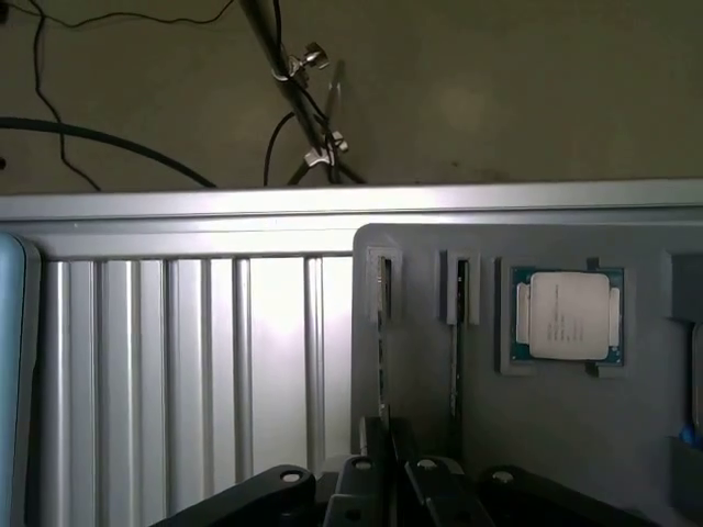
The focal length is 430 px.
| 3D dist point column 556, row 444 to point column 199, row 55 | 120 cm |
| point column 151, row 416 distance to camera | 24 cm |
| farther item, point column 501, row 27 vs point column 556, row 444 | point column 501, row 27 |
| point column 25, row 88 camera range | 113 cm |
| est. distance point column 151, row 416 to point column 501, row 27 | 120 cm |
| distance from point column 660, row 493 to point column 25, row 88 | 149 cm |
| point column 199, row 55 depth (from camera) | 111 cm |
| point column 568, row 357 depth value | 21 cm |
